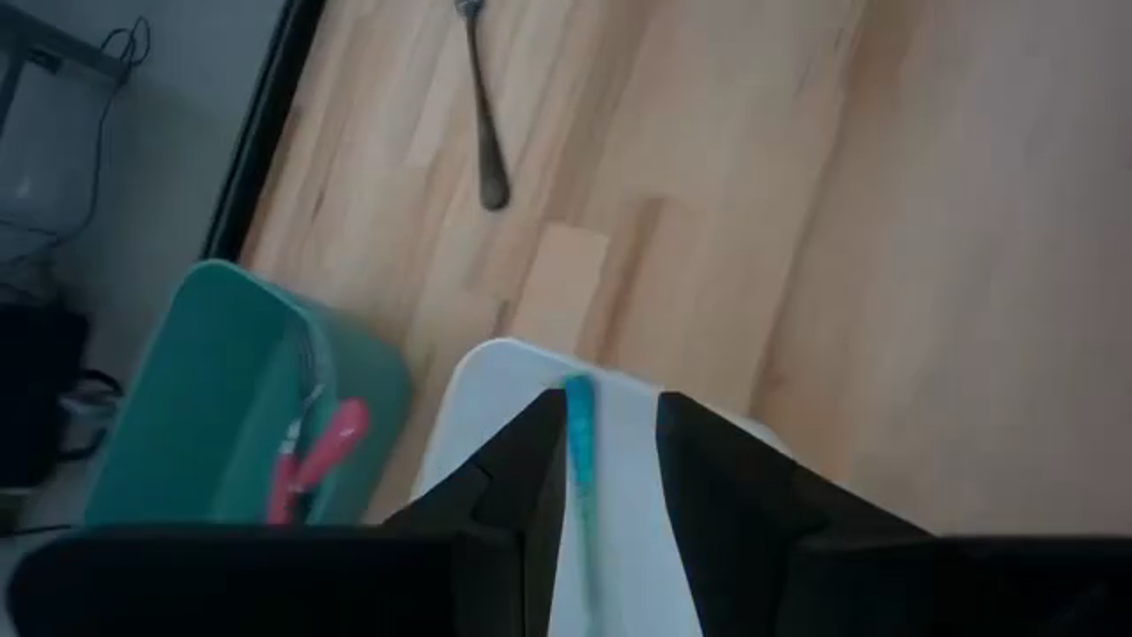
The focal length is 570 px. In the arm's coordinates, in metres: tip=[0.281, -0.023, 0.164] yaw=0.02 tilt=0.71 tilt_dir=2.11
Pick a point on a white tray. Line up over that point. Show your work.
White tray: pixel (481, 383)
Going straight down, the gripper lands at: (739, 452)
Error right in the image ≈ -0.096 m
Error up in the image ≈ 0.028 m
Image right, in the arm's axes = (cos(yaw), sin(yaw)) = (cos(0.02), sin(0.02)) = (1.000, 0.020)
Image up, in the arm's axes = (-sin(yaw), cos(yaw)) = (-0.020, 1.000)
Move = error right × image right + error up × image up = -0.096 × (1.000, 0.020) + 0.028 × (-0.020, 1.000) = (-0.097, 0.026) m
New position = tip + move = (0.281, -0.023) + (-0.097, 0.026) = (0.184, 0.003) m
Distance to move = √((-0.097)² + 0.026²) = 0.100 m
Lined up already (within 0.02 m)? 0.100 ≥ 0.02, so no
